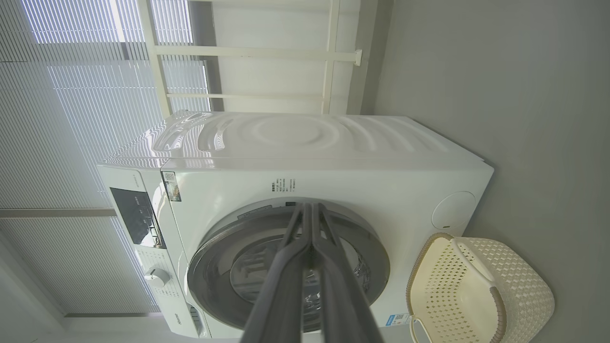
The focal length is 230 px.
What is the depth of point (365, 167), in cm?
48.6
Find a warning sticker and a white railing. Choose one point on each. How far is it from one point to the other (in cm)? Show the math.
Warning sticker: pixel (282, 185), depth ≈ 48.0 cm
White railing: pixel (157, 50), depth ≈ 116.0 cm
Gap in the image plane ≈ 97.8 cm
Depth gap = 116.0 - 48.0 = 68.0 cm
Distance = √(gap in the image plane² + depth gap²) = √(97.8² + 68.0²) = 119.1 cm
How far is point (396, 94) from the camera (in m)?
1.008
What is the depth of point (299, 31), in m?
1.222
